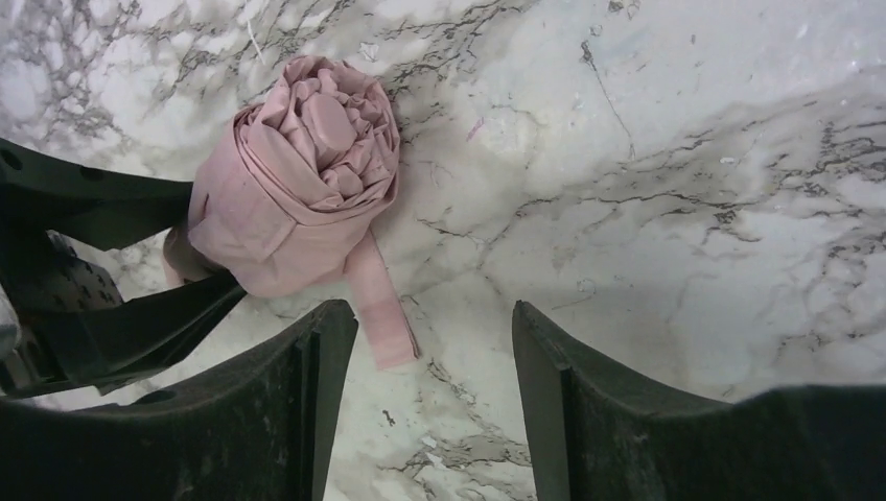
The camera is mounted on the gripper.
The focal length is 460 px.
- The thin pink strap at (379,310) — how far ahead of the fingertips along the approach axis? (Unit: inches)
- About 1.7 in.
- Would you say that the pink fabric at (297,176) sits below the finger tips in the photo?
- Nope.
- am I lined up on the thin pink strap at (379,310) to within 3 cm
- Nope
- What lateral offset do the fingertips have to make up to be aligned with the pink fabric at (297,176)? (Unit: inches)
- 1.9 in to the left to line up with the pink fabric at (297,176).
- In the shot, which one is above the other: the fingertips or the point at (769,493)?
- In the shot, the fingertips are above the point at (769,493).
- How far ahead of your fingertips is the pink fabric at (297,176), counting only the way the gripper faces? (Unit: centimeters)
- 4.7 cm or so.
